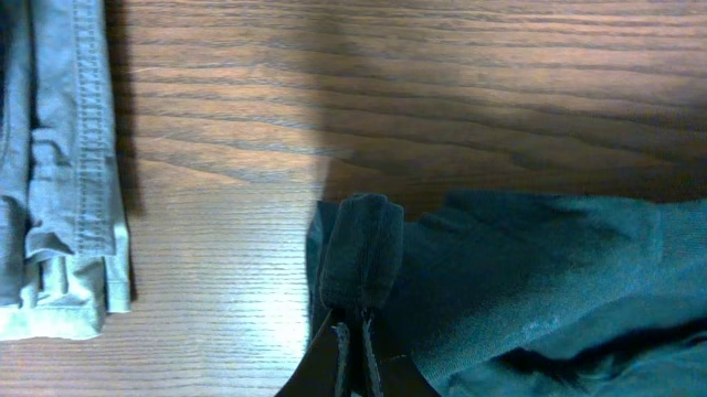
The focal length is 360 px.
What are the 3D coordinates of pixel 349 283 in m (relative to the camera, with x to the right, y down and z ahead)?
(-0.002, 0.023, 0.099)

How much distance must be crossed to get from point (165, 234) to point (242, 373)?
104 mm

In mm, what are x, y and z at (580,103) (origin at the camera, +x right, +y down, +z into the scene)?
(138, -59, 219)

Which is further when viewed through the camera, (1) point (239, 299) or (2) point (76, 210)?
(1) point (239, 299)

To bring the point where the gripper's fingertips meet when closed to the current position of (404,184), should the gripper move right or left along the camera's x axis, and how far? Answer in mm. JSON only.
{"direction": "right", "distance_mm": 31}

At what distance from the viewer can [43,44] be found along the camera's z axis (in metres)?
0.18

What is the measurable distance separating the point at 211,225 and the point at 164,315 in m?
0.07

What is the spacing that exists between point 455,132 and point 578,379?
0.18 meters

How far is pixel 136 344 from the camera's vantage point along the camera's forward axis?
23.0cm

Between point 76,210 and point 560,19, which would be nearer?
point 76,210

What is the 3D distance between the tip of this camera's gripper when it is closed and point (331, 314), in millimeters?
12

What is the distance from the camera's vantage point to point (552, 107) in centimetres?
21.9

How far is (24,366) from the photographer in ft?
0.75

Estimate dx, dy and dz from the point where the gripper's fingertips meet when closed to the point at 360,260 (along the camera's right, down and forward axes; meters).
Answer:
(0.002, -0.017, 0.005)

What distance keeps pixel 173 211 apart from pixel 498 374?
0.752ft

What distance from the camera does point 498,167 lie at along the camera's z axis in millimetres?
223

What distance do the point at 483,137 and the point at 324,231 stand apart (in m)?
0.11

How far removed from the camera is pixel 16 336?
218 millimetres

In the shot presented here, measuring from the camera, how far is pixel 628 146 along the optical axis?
224 mm

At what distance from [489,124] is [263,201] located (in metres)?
0.15

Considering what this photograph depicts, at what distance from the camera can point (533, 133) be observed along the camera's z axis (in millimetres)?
221

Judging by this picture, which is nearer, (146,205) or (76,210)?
(76,210)

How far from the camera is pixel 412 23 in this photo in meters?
0.21

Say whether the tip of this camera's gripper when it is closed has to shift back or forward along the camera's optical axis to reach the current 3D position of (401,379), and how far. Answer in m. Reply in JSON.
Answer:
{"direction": "back", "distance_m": 0.036}

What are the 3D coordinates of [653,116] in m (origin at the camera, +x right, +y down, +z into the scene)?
(0.185, -0.052, 0.222)
